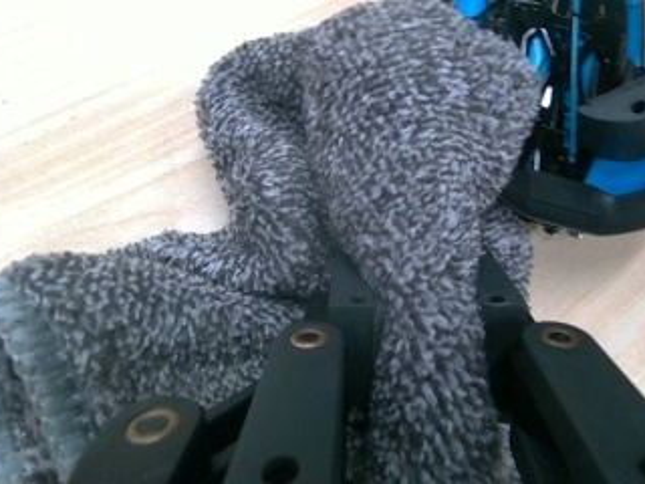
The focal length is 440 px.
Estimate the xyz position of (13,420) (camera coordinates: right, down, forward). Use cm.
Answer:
(-5.6, 3.2, 8.5)

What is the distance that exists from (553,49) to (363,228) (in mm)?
82

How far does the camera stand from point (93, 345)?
83 millimetres

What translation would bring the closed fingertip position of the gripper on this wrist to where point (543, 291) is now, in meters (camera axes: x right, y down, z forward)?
(0.044, 0.007, 0.011)

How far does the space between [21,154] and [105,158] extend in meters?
0.021

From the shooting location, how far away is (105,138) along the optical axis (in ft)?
0.414

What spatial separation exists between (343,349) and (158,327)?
40mm

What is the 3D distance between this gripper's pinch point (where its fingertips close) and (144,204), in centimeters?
7.1

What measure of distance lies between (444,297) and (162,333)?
54 millimetres

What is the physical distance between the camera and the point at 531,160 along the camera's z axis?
106 millimetres

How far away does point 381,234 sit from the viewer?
7.3cm

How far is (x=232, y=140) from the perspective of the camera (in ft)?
0.315

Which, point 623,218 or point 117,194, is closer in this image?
point 623,218

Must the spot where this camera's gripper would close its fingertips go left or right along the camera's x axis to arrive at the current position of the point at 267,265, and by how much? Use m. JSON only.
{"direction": "left", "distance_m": 0.032}

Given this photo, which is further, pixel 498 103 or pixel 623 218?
pixel 623 218

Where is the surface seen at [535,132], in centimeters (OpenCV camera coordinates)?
(5.5, -2.8, 10.7)

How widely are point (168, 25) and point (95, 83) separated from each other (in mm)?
29

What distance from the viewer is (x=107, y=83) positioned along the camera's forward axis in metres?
0.132

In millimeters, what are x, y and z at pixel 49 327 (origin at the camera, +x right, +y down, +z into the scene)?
(-48, 15, 82)

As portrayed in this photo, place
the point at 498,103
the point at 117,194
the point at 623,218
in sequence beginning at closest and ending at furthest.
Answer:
1. the point at 498,103
2. the point at 623,218
3. the point at 117,194

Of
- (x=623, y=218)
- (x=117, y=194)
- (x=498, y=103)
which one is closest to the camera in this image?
(x=498, y=103)

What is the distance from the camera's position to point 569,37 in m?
0.110

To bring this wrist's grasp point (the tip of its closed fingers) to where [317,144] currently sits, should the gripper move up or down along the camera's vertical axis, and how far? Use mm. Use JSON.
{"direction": "up", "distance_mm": 26}

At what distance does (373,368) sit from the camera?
0.232 ft

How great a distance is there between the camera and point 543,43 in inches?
4.41
